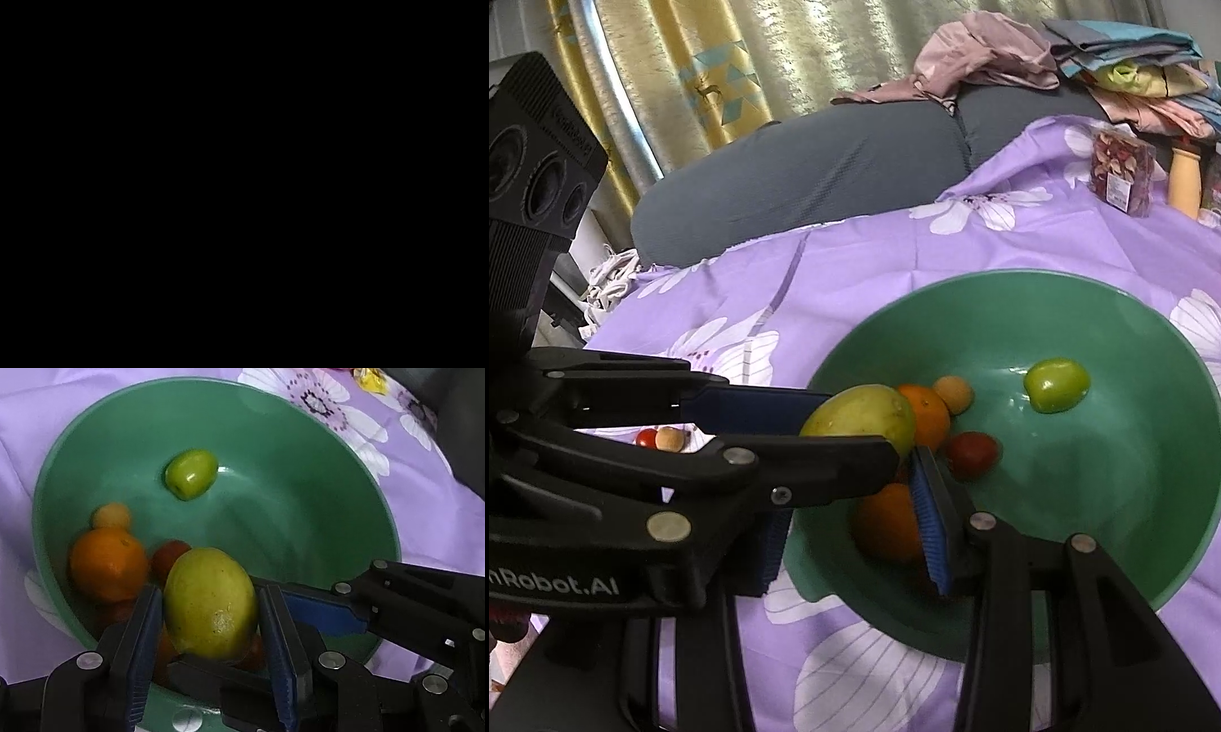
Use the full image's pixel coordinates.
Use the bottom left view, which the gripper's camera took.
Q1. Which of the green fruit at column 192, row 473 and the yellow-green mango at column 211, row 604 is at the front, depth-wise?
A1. Going with the yellow-green mango.

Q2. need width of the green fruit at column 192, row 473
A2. About 4.1 centimetres, judging by the image.

